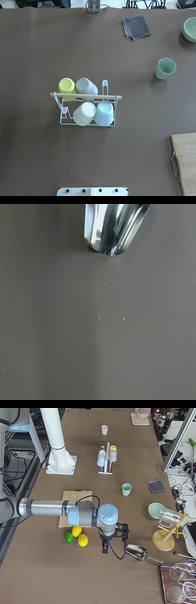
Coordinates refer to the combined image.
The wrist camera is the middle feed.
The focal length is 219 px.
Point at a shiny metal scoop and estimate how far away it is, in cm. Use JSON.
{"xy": [118, 210], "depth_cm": 32.3}
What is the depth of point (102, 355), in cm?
34.8
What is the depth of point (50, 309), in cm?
34.9
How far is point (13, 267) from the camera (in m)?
0.351
